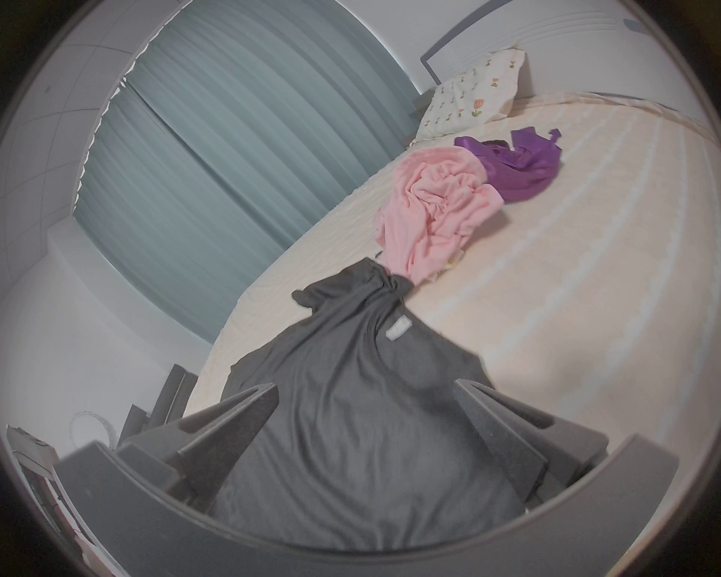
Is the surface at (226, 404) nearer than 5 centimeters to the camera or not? no
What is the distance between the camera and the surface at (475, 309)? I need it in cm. around 18.8 centimeters
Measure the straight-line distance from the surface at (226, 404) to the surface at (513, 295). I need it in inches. around 9.4 inches
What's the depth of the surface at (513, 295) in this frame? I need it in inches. around 6.6 inches
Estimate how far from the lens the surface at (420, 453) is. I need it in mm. around 128 millimeters
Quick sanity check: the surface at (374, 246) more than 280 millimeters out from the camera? yes
